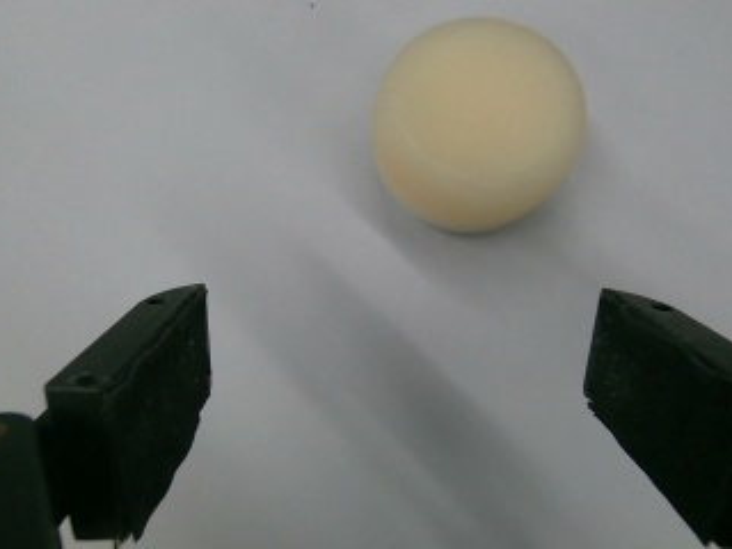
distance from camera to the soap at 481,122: 0.15 m
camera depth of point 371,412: 0.16 m
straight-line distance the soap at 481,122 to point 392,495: 0.11 m
